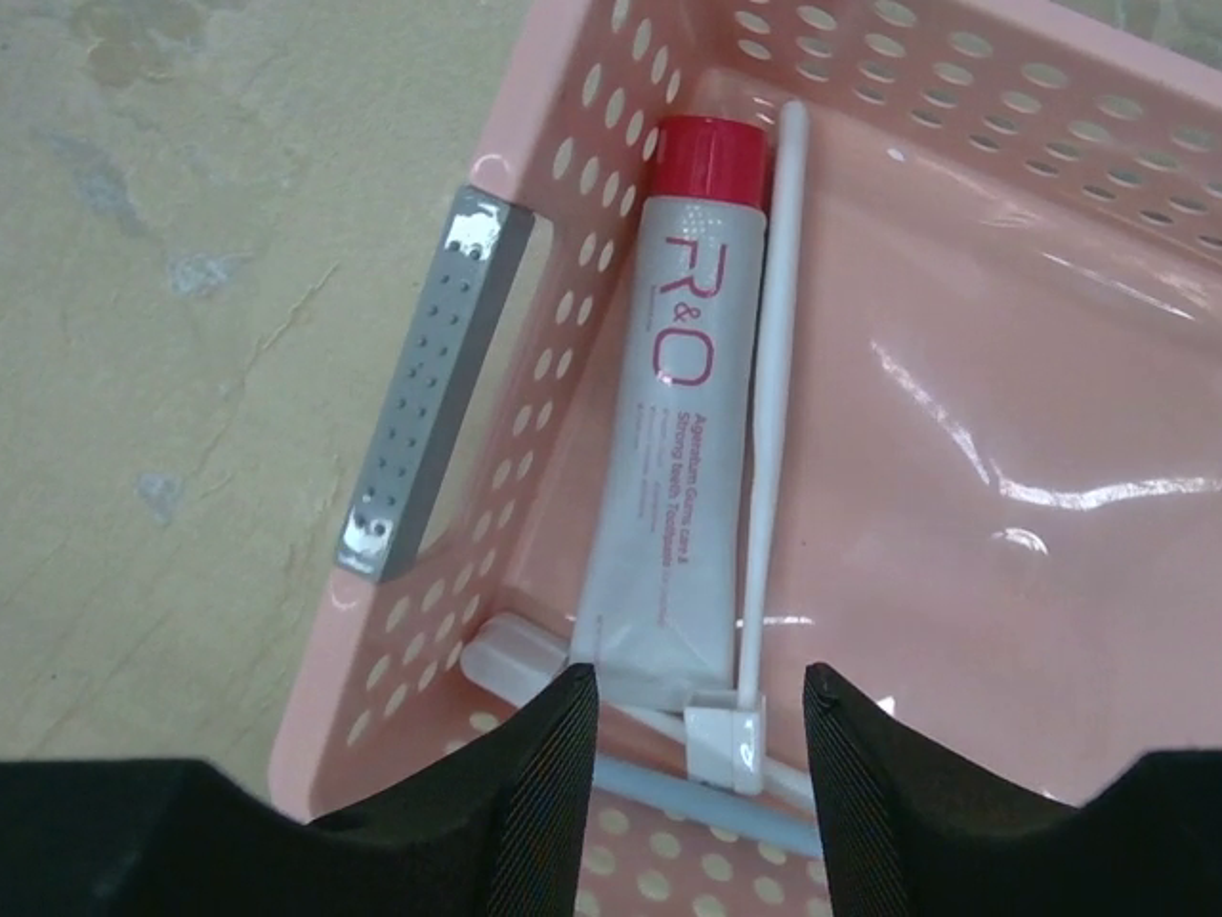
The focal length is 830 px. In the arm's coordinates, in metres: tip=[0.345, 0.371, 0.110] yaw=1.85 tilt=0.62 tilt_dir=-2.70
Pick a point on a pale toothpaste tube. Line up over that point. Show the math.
Pale toothpaste tube: pixel (655, 616)
Where the gripper would land: (735, 567)
Gap right in the picture ≈ -0.023 m
Gap up in the picture ≈ -0.014 m
Picture right, in the arm's axes = (cos(yaw), sin(yaw)) = (cos(1.85), sin(1.85)) = (-0.276, 0.961)
Picture up, in the arm's axes = (-sin(yaw), cos(yaw)) = (-0.961, -0.276)
Move = gap right × picture right + gap up × picture up = -0.023 × (-0.276, 0.961) + (-0.014) × (-0.961, -0.276) = (0.020, -0.018) m
Target = tip + move = (0.345, 0.371) + (0.020, -0.018) = (0.365, 0.353) m
Length of the move = √(0.020² + (-0.018)²) = 0.027 m
Already lined up (within 0.02 m)? 0.027 ≥ 0.02, so no
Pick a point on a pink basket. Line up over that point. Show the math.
Pink basket: pixel (1146, 511)
Where the gripper would land: (735, 567)
Gap right in the picture ≈ 0.112 m
Gap up in the picture ≈ 0.015 m
Picture right, in the arm's axes = (cos(yaw), sin(yaw)) = (cos(1.85), sin(1.85)) = (-0.276, 0.961)
Picture up, in the arm's axes = (-sin(yaw), cos(yaw)) = (-0.961, -0.276)
Move = gap right × picture right + gap up × picture up = 0.112 × (-0.276, 0.961) + 0.015 × (-0.961, -0.276) = (-0.045, 0.103) m
Target = tip + move = (0.345, 0.371) + (-0.045, 0.103) = (0.300, 0.474) m
Length of the move = √((-0.045)² + 0.103²) = 0.112 m
Already lined up (within 0.02 m)? 0.112 ≥ 0.02, so no
